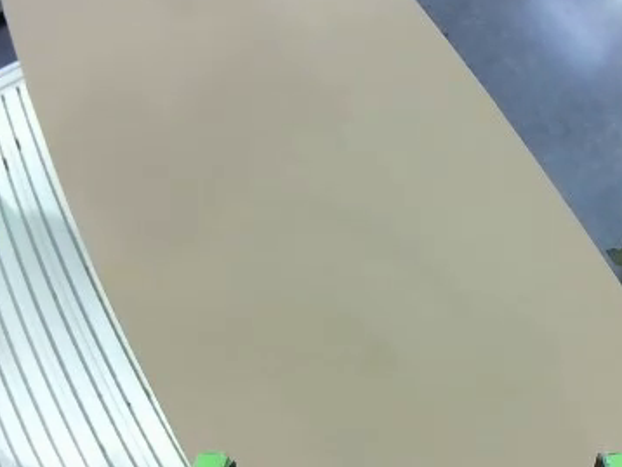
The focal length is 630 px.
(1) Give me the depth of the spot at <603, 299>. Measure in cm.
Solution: 77.6 centimeters.
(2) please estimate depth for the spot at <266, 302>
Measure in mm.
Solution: 735 millimeters.
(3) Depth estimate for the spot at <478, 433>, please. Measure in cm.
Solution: 68.7 centimeters.
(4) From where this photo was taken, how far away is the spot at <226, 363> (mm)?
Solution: 701 millimeters.
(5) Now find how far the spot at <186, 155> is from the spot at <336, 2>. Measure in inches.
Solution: 13.9 inches.
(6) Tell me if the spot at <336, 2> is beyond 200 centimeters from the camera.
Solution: No.
